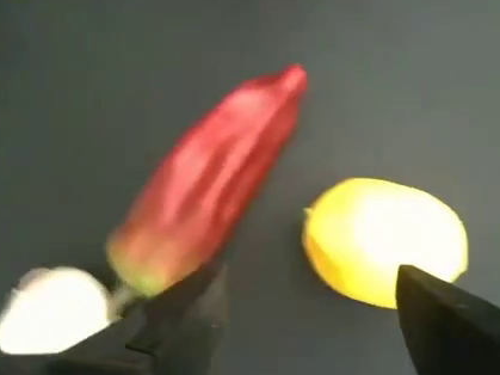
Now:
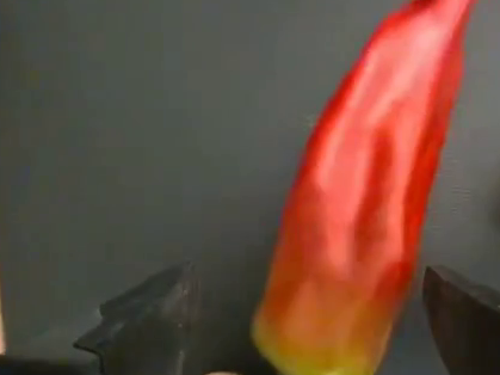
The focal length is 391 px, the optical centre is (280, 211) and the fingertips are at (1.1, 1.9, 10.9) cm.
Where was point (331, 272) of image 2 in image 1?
[163, 218]
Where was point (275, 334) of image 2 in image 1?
[120, 249]
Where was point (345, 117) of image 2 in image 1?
[201, 133]
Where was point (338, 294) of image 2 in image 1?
[163, 232]
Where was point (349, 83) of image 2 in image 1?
[209, 114]
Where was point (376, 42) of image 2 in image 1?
[232, 95]
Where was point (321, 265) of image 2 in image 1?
[159, 212]
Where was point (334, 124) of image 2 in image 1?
[194, 135]
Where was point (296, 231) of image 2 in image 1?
[153, 188]
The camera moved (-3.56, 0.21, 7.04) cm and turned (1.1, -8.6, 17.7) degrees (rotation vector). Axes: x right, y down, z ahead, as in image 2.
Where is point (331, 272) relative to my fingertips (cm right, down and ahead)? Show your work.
Match in image 1: (163, 218)
Lens distortion: small
With the camera's turn undone = (163, 218) rotated by (-1.1, 8.6, -17.7) degrees = (232, 250)
Parallax in x = 232 - 331 = -99 px
Pixels from centre = 232 - 280 = -48 px
Depth = (focal length * move right - pixels from centre * move ahead) / parallax = (391 * (-3.56) - (-48) * 7.04) / (-99) = (-1391.96 - (-337.92)) / (-99) = -1054.04 / (-99) = 10.6 cm
Right of the camera = (x - centre x) * depth / focal length = (331 - 280) * 10.6 / 391 = 1.4 cm
Down from the camera = (y - centre y) * depth / focal length = (272 - 211) * 10.6 / 391 = 1.7 cm
From the fingertips = (right, down, depth) - fingertips = (1.4, 1.7, 10.6) - (1.1, 1.9, 10.9) = (0.3, -0.2, -0.3) cm
Between the fingers? yes
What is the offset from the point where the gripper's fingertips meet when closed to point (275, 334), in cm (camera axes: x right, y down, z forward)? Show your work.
Match in image 1: (120, 249)
Lens distortion: small
With the camera's turn undone = (120, 249) rotated by (-1.1, 8.6, -17.7) degrees = (203, 291)
Parallax in x = 203 - 275 = -72 px
Pixels from centre = 203 - 280 = -77 px
Depth = (focal length * move right - pixels from centre * move ahead) / parallax = (391 * (-3.56) - (-77) * 7.04) / (-72) = (-1391.96 - (-542.08)) / (-72) = -849.88 / (-72) = 11.8 cm
Right of the camera = (x - centre x) * depth / focal length = (275 - 280) * 11.8 / 391 = -0.2 cm
Down from the camera = (y - centre y) * depth / focal length = (334 - 211) * 11.8 / 391 = 3.7 cm
From the fingertips = (right, down, depth) - fingertips = (-0.2, 3.7, 11.8) - (1.1, 1.9, 10.9) = (-1.3, 1.8, 0.9) cm
Between the fingers? no
